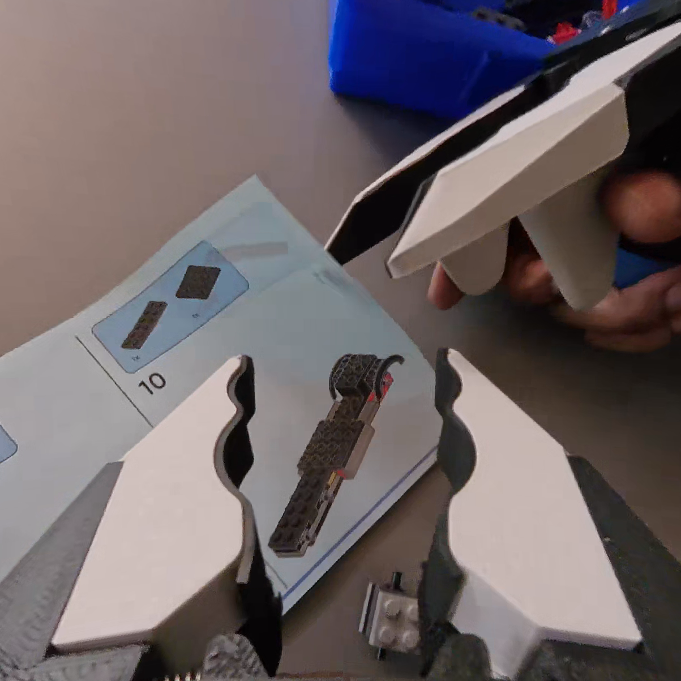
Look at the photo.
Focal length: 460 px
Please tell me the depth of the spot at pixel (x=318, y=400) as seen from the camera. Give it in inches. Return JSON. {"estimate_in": 7}
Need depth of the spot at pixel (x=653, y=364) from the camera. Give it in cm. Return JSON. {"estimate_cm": 23}
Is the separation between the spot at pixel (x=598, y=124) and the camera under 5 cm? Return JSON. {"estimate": false}
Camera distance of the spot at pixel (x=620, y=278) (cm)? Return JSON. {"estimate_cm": 18}
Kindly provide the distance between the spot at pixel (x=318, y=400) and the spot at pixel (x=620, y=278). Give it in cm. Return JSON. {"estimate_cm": 13}
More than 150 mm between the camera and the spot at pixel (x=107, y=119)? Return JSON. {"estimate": true}
